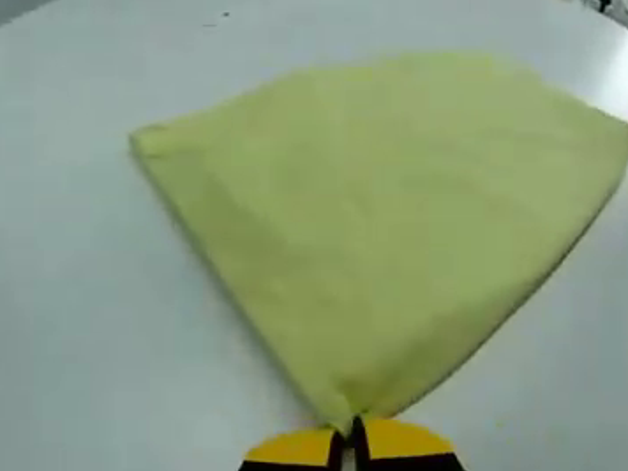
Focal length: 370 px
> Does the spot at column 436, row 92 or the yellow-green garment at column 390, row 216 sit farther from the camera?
the spot at column 436, row 92
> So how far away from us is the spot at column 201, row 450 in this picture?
115 mm
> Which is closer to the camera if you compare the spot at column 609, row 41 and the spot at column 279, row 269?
the spot at column 279, row 269
